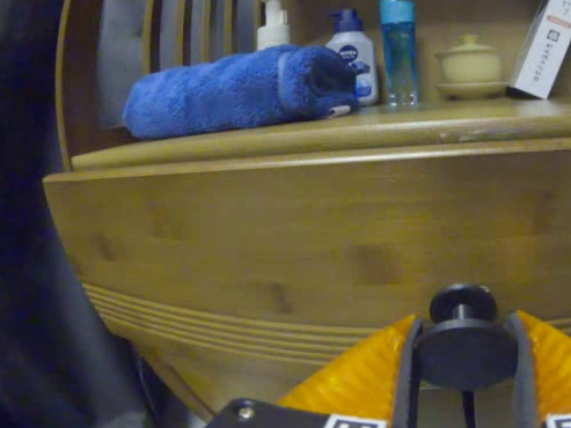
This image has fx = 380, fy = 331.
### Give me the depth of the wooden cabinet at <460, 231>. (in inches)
Depth: 5.8 in.

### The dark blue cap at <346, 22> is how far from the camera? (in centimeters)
The depth is 40.7 cm.

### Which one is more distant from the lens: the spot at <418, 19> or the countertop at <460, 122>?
That would be the spot at <418, 19>.

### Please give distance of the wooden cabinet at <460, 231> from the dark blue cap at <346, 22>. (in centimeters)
The distance is about 37.8 cm.

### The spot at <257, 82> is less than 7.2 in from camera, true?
No.

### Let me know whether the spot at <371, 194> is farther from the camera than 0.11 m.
Yes.

